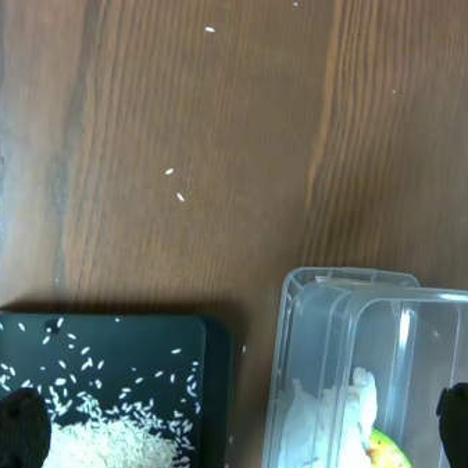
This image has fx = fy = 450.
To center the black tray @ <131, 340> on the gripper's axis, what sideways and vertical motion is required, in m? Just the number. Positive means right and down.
(-0.084, 0.143)

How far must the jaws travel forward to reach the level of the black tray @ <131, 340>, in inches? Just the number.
8.3

